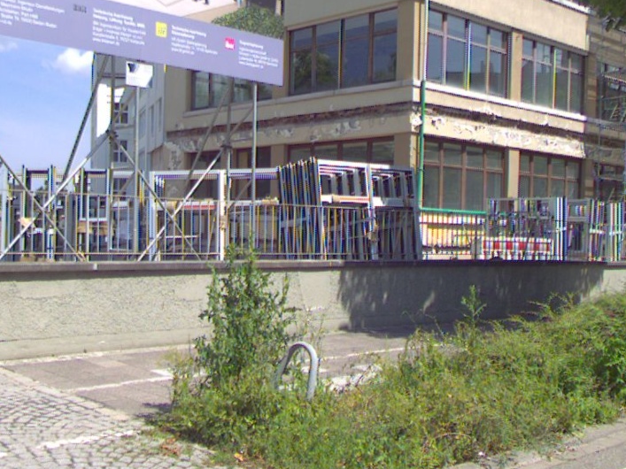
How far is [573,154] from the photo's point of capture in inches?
1444

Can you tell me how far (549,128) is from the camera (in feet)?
115

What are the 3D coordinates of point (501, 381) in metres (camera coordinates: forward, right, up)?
(7.97, 1.63, -1.25)

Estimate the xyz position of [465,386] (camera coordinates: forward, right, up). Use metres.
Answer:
(7.87, 1.31, -1.28)

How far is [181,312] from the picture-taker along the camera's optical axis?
10.4m

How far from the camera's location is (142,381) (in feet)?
26.6

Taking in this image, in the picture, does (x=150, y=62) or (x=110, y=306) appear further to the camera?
(x=150, y=62)

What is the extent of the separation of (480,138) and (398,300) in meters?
19.0

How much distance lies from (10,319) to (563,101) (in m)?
33.1

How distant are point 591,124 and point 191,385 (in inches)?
1268

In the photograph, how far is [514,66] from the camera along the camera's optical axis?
33136mm

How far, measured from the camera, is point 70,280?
9356mm

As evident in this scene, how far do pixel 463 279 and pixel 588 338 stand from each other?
5.37 metres

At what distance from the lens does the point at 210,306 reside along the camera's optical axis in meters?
6.85

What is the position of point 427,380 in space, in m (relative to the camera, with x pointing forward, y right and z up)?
(6.95, 0.86, -1.10)

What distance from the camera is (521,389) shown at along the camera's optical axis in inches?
281

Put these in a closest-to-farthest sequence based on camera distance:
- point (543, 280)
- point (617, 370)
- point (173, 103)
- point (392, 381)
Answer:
1. point (392, 381)
2. point (617, 370)
3. point (543, 280)
4. point (173, 103)

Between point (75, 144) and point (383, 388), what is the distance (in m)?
5.76

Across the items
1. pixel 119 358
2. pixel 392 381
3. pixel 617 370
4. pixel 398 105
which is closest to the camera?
pixel 392 381

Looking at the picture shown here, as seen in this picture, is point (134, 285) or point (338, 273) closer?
point (134, 285)

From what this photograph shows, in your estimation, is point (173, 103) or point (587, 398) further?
point (173, 103)

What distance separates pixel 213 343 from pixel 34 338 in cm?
327

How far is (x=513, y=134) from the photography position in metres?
33.2
